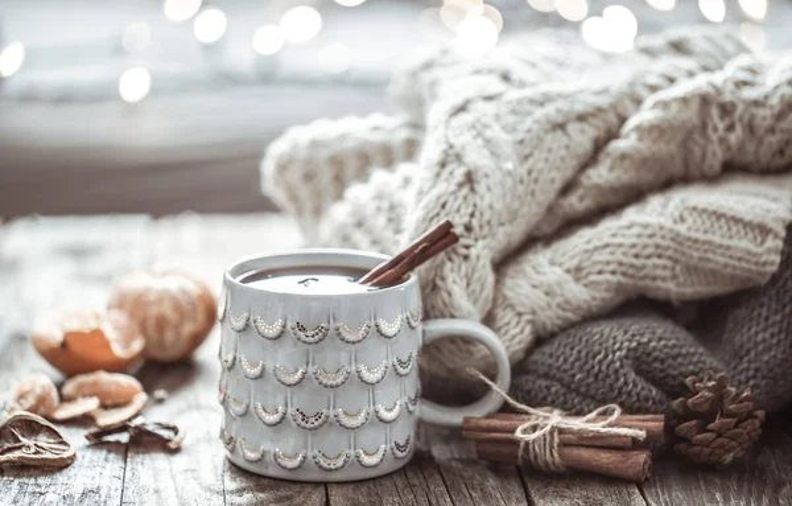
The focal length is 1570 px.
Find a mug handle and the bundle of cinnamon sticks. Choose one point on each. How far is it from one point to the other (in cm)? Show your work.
Mug handle: at (500, 377), depth: about 67.4 cm
Bundle of cinnamon sticks: at (573, 444), depth: about 65.8 cm
Difference across the image: about 4.0 cm
Depth difference = 67.4 - 65.8 = 1.6 cm
Total distance = sqrt(difference across the image^2 + depth difference^2) = sqrt(4.0^2 + 1.6^2) = 4.3 cm
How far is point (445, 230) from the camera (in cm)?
66.1
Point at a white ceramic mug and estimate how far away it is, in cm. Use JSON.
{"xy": [330, 371], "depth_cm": 63.3}
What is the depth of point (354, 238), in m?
0.743
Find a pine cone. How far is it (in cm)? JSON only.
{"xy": [714, 420], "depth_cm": 65.9}
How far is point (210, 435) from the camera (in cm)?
70.4
